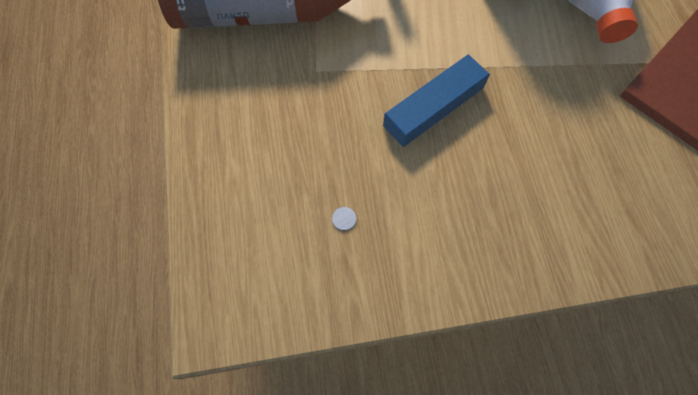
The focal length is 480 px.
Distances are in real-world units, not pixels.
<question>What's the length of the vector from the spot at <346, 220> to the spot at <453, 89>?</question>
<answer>0.15 metres.</answer>
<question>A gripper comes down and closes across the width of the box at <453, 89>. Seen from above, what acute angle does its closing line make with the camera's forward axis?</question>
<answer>39 degrees.</answer>
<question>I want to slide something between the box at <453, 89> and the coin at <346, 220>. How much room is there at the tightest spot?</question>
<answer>0.07 metres.</answer>
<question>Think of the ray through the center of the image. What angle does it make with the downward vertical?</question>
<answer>21 degrees.</answer>
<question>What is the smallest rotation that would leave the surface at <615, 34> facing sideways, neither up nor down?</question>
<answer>0 degrees.</answer>
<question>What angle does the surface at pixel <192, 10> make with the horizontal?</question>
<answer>77 degrees.</answer>
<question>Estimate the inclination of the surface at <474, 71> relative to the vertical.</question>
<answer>90 degrees.</answer>
